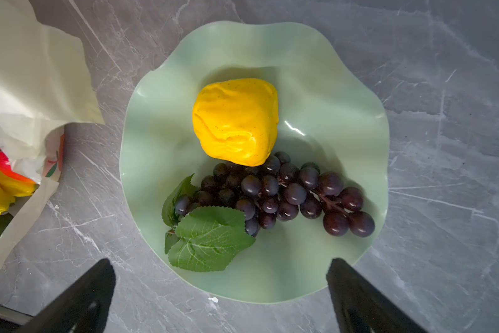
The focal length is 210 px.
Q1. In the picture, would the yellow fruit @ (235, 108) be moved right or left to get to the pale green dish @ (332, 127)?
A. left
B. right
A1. B. right

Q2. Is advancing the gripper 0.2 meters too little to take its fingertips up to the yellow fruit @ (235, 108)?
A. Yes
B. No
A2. B. No

